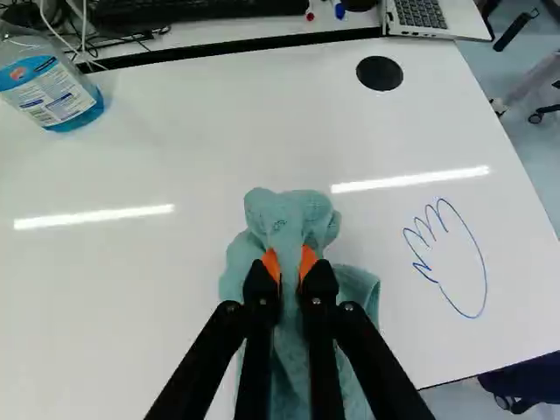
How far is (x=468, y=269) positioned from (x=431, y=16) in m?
0.508

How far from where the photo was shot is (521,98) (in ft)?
4.413

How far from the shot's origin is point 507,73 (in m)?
1.419

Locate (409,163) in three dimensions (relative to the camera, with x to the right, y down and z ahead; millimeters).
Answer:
(199, -90, 341)

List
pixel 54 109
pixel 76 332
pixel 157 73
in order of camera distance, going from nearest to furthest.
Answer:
pixel 76 332 → pixel 54 109 → pixel 157 73

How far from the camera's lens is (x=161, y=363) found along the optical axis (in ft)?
0.827

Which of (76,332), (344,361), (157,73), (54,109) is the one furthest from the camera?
(157,73)

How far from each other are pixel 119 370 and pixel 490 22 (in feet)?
9.417

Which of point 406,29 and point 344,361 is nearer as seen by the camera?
point 344,361

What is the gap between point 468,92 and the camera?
38.5 centimetres

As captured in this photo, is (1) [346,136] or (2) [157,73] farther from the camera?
(2) [157,73]

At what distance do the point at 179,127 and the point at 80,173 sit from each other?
0.174 m

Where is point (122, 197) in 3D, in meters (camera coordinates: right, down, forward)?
(-0.255, -0.032, 0.321)

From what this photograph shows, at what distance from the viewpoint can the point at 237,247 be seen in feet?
0.582

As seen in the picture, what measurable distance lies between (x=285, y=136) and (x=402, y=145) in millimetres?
198

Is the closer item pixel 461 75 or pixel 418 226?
pixel 418 226

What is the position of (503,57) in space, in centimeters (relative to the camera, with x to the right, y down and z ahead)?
(159.4, -119.0, 146.7)

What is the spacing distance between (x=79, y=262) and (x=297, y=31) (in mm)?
558

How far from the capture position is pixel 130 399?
0.785 ft

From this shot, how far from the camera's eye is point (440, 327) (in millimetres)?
273

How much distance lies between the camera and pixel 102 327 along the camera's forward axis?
0.261 metres

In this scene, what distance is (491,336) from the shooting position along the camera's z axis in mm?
270

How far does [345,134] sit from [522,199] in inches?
11.96
